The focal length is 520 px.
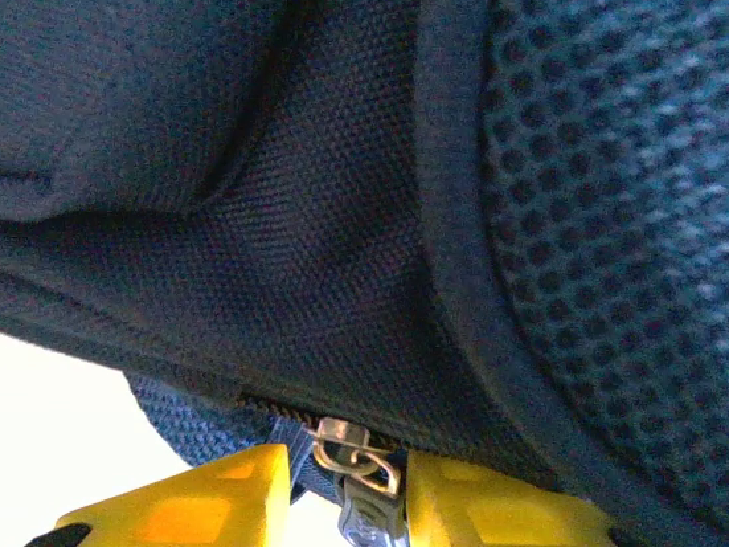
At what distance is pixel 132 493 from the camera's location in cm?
7.0

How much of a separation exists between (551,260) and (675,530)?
3.1 cm

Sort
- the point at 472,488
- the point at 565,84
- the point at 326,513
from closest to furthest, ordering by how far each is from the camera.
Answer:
the point at 565,84 → the point at 472,488 → the point at 326,513

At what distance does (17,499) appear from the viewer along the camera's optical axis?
0.203 m

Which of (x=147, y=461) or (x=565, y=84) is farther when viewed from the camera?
(x=147, y=461)

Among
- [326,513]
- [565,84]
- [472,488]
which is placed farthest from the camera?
[326,513]

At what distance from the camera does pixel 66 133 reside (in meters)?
0.061

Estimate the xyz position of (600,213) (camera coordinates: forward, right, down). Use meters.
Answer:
(0.052, 0.023, -0.006)

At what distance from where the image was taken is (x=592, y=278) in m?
0.054

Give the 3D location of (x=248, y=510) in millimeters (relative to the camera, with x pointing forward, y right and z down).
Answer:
(67, -15, 31)

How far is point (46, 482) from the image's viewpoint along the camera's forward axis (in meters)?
0.195

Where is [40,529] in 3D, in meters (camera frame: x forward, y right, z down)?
(0.198, -0.129, 0.102)

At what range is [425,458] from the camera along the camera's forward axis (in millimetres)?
82

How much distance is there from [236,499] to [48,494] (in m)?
0.174

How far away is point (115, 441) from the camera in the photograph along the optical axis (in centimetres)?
17.8

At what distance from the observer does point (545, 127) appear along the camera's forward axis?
51 mm

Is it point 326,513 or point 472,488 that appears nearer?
point 472,488

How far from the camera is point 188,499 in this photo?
70 millimetres

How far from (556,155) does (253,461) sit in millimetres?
62

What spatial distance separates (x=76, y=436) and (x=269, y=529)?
152 millimetres

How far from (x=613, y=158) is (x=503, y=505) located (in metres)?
0.047
